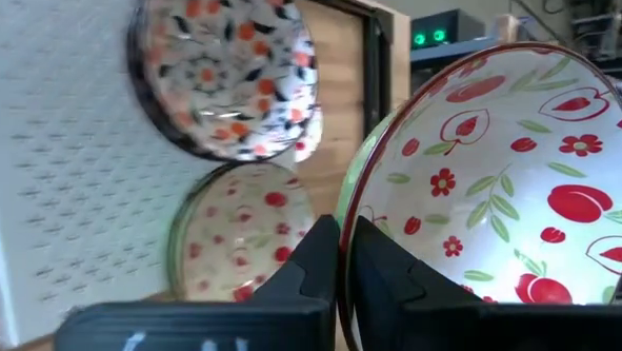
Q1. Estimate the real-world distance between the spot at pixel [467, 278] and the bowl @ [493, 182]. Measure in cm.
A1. 4.3 cm.

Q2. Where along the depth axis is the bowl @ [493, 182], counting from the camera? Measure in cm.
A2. 14.7 cm.

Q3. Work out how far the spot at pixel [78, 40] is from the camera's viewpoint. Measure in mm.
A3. 208 mm.

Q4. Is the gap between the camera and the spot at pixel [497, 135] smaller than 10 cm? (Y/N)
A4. N.

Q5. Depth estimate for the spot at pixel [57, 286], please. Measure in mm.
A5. 211 mm.

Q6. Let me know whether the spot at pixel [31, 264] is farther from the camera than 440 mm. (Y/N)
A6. N.

